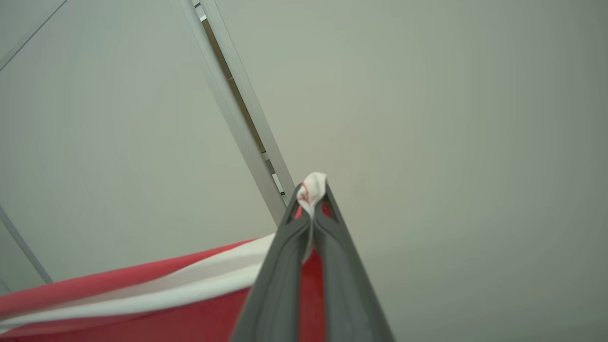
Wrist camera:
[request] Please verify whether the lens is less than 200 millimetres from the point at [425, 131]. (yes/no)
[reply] No
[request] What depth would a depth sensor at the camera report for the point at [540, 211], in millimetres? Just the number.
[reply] 451
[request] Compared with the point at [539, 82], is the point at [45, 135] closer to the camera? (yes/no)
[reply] No
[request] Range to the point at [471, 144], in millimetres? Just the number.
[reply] 443
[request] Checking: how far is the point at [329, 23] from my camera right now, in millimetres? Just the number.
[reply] 433
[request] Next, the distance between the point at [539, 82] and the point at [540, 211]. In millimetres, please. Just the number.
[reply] 251
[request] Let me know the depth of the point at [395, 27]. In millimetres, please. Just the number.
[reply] 416
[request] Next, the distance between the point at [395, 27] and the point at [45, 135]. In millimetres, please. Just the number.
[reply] 927
